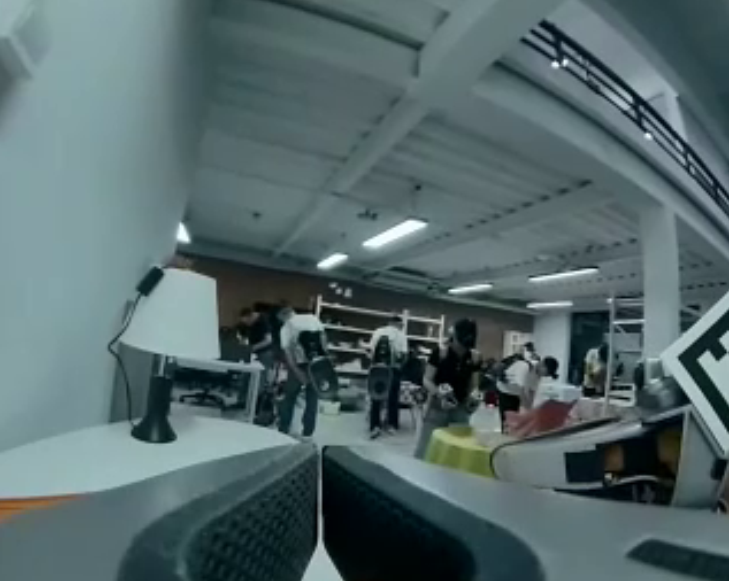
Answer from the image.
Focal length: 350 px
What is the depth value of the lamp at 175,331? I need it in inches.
23.4
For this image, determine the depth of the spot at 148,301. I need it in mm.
588
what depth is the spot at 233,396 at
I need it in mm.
4405
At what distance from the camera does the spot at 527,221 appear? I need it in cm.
367.8
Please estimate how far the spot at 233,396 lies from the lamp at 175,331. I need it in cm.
428.8
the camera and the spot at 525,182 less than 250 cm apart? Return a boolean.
false
